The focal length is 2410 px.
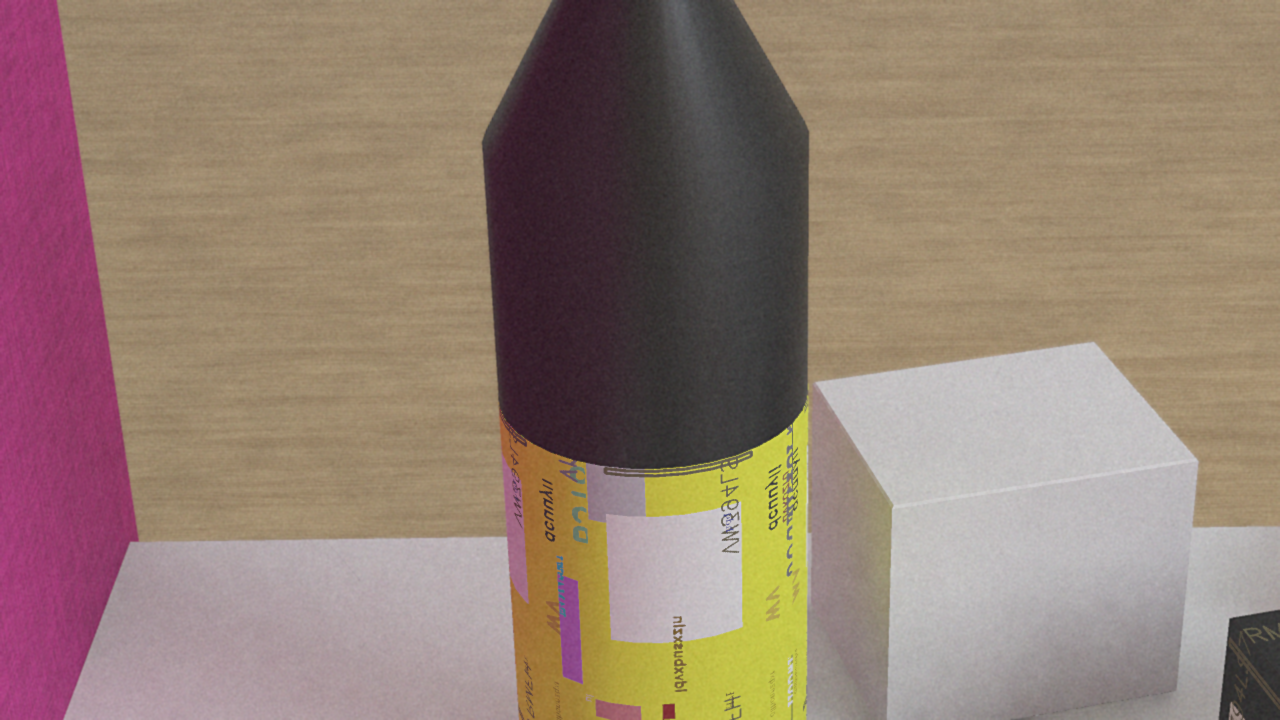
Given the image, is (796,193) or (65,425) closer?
(796,193)

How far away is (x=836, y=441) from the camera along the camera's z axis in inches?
31.35

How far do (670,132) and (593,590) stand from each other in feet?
0.449

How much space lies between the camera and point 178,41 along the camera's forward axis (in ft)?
10.069

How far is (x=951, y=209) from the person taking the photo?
100.90 inches

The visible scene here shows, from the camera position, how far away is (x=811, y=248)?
249.0 cm

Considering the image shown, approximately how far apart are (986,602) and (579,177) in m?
0.238

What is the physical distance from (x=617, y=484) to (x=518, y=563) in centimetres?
5.6

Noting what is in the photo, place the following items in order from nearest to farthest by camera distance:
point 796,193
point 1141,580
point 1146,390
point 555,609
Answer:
point 796,193, point 555,609, point 1141,580, point 1146,390

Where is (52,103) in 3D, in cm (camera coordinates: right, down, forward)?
(-19.8, -8.6, 81.0)

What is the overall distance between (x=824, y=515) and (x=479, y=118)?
2038 mm

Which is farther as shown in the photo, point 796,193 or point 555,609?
point 555,609

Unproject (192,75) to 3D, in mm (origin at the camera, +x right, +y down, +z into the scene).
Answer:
(-551, -350, 2965)

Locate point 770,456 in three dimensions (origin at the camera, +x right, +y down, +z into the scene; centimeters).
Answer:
(3.6, 2.6, 65.9)

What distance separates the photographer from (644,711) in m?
0.683

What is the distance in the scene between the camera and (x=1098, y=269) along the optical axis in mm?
2428

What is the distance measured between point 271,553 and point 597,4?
1.163 feet

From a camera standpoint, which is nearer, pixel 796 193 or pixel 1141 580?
pixel 796 193

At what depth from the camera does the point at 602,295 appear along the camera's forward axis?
62.2 cm

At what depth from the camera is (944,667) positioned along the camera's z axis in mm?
779

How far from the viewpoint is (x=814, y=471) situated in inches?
32.64

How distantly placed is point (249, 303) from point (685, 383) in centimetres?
182.9

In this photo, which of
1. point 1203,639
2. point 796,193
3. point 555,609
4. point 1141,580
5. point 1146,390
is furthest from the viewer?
point 1146,390
